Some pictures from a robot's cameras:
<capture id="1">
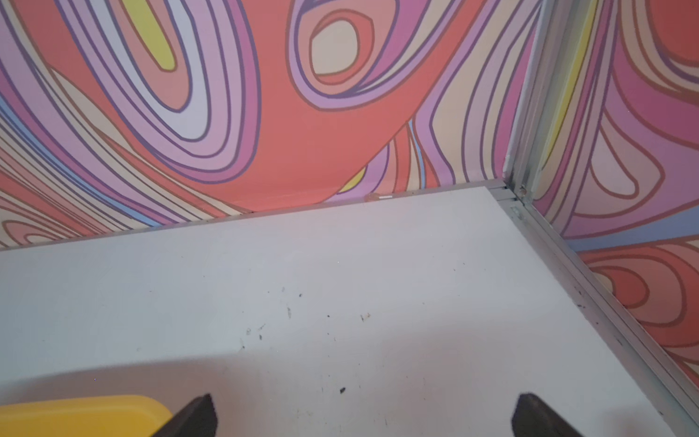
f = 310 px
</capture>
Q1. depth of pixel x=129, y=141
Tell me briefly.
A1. 0.413 metres from the camera.

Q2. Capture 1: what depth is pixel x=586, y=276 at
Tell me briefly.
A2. 0.340 metres from the camera.

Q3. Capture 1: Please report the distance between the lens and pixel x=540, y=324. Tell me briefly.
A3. About 0.272 metres.

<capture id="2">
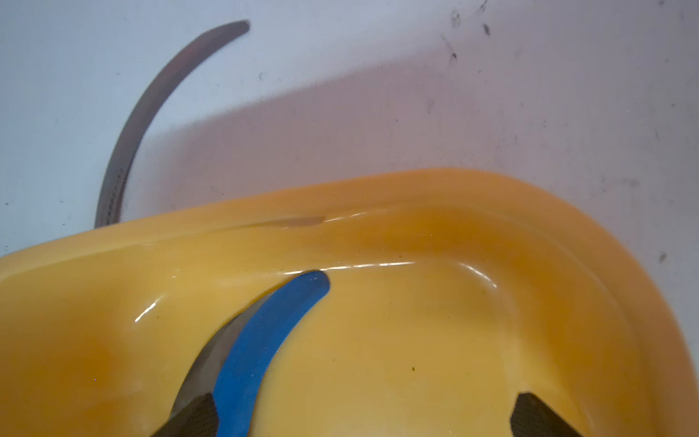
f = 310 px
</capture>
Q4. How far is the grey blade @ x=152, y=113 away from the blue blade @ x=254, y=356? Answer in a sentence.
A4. That's roughly 0.151 metres.

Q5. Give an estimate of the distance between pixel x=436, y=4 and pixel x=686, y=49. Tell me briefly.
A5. About 0.100 metres.

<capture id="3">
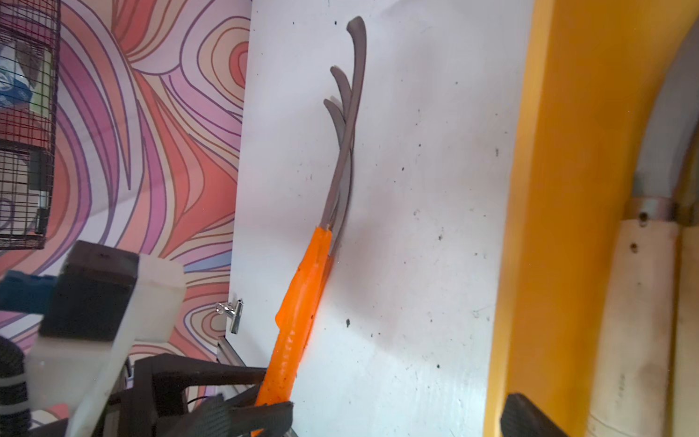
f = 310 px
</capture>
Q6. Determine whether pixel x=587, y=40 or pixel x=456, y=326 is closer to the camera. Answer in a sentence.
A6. The closer one is pixel x=587, y=40.

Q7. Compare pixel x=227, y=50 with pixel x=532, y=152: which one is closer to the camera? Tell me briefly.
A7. Closer: pixel x=532, y=152

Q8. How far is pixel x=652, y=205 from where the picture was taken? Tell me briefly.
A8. Looks like 0.123 metres.

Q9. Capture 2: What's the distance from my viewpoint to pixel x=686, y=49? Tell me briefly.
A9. Looks like 0.116 metres.

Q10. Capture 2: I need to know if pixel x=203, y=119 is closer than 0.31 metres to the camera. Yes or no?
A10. yes

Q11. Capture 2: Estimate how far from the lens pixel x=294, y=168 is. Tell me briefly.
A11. Close to 0.169 metres.

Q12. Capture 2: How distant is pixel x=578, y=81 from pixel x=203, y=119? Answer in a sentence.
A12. I get 0.190 metres.

